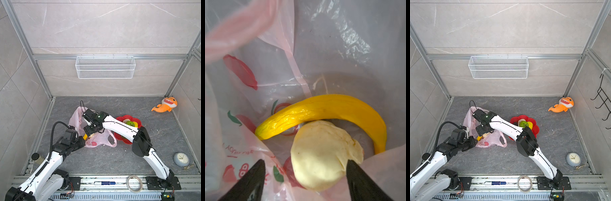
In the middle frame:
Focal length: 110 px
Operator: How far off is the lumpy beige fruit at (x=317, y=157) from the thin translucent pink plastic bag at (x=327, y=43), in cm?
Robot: about 13.3 cm
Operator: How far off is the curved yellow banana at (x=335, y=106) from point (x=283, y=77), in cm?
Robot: about 8.5 cm
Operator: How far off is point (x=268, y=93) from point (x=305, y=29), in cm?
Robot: about 10.1 cm
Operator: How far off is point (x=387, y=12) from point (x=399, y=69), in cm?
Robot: about 6.8 cm
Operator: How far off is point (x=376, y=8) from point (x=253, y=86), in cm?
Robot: about 19.4 cm
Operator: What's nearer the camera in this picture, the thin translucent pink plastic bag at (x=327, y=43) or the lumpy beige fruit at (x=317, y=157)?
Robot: the lumpy beige fruit
